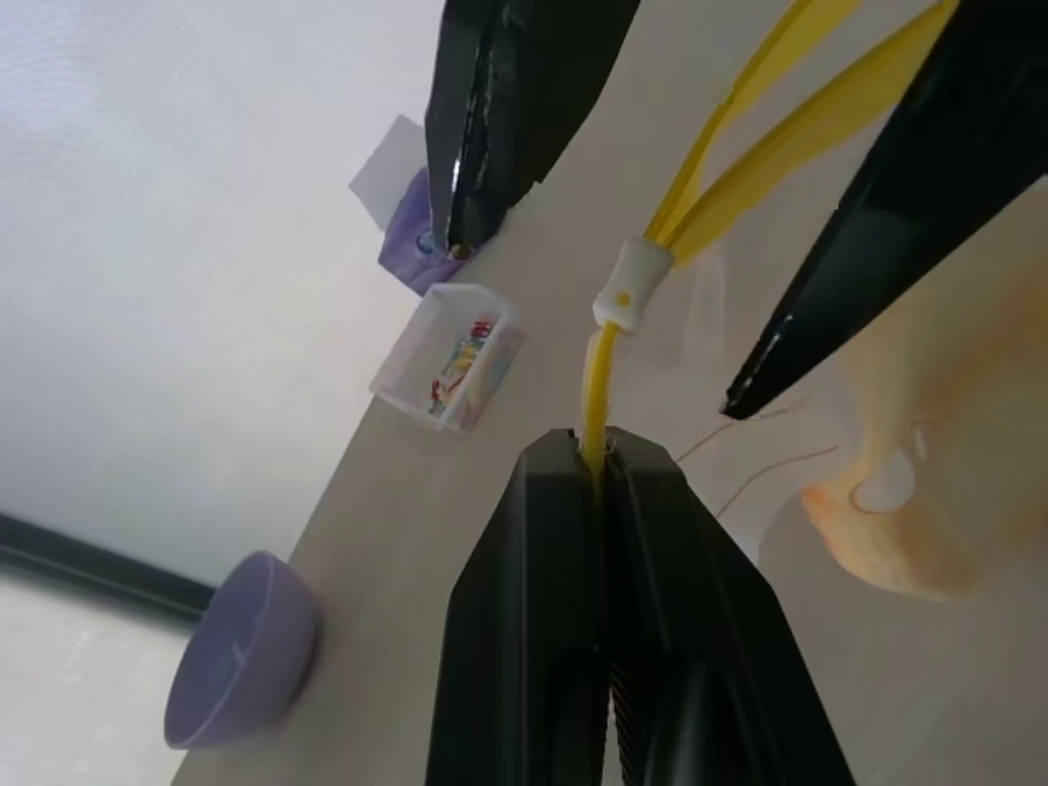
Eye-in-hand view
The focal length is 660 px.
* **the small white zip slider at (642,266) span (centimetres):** 1.1
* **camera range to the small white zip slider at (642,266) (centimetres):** 8.1
